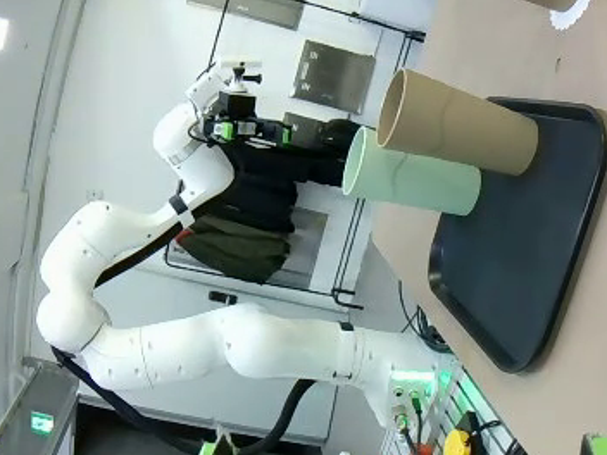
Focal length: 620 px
### How much distance separates the camera from point <188, 212>?
1.20 m or so.

### Find the depth of point <235, 259>.
Approximately 4.28 m.

### How much distance separates the camera from point <95, 183>?
4.47 m, roughly.

### Now determine: point <535, 438> or point <325, 243>, which is farther from the camera?
Point <325, 243> sits farther back.

